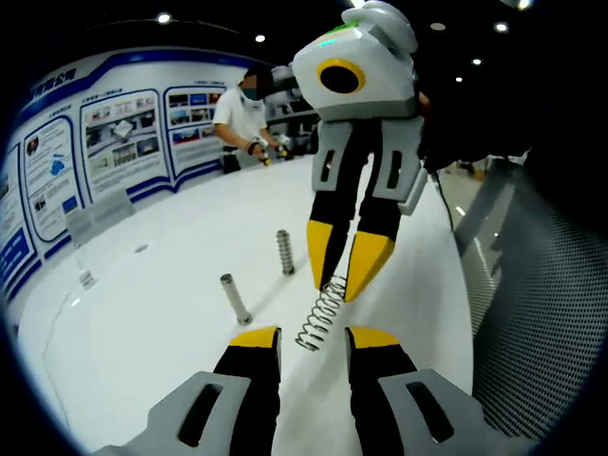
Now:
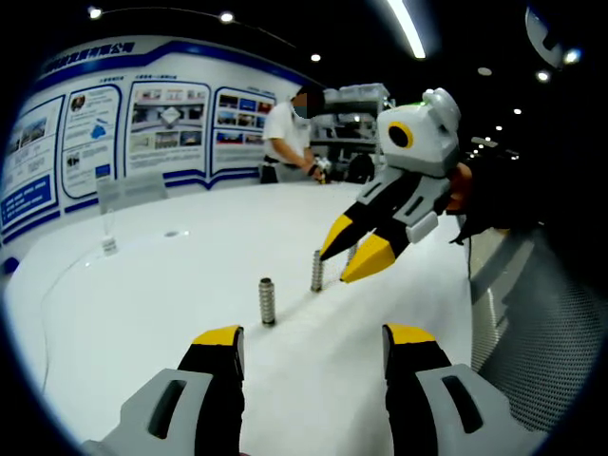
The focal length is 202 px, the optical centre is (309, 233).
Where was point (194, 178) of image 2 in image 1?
[158, 185]
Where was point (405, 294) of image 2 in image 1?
hidden
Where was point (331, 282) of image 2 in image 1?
[302, 260]
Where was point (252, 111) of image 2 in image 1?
[203, 104]
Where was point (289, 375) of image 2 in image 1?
hidden
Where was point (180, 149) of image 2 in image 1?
[139, 160]
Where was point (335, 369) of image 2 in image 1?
[322, 357]
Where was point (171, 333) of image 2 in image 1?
[155, 353]
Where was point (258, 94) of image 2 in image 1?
[207, 86]
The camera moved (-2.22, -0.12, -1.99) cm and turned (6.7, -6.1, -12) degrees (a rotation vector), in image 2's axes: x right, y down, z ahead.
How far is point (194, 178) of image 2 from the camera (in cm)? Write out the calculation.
Match in image 1: (158, 185)
Lens distortion: too large to triangulate
Estimated depth: about 192.9 cm
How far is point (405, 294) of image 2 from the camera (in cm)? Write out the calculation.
Match in image 1: hidden, so can't triangulate
Estimated depth: about 26.2 cm
